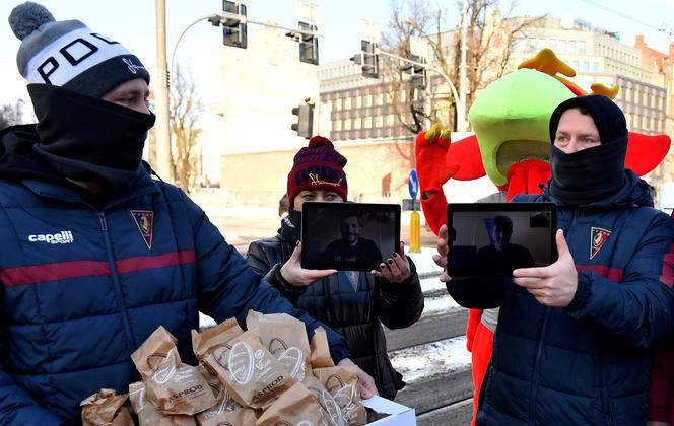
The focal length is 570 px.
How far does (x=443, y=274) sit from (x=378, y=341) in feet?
2.18

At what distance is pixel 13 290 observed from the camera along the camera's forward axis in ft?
4.75

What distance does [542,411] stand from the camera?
2068mm

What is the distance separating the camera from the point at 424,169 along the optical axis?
11.5ft

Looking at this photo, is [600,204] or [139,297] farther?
[600,204]

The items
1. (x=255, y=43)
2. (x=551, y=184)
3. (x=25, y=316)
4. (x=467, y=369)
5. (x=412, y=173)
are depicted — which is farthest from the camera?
(x=255, y=43)

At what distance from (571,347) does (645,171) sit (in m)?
2.20

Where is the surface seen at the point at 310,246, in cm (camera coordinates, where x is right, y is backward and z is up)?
(-10, -221, -13)

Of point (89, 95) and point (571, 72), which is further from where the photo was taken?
point (571, 72)

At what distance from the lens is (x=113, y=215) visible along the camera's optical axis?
166cm

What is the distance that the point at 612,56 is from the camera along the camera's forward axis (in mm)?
74062

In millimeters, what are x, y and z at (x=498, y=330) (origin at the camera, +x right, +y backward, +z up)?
(639, -2248, -463)

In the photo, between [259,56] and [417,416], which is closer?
[417,416]

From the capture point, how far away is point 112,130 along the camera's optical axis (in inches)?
65.2

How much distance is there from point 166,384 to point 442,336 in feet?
18.4

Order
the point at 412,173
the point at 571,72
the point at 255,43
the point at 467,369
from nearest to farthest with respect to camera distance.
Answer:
1. the point at 571,72
2. the point at 467,369
3. the point at 412,173
4. the point at 255,43

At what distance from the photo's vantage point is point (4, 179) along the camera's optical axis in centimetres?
155

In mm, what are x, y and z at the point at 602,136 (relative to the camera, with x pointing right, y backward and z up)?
(1006, -2156, 290)

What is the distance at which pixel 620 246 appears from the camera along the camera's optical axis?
204 cm

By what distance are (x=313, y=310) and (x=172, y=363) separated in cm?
108

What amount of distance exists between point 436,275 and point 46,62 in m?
9.07

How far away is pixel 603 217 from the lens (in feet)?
6.91

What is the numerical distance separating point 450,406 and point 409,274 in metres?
2.69
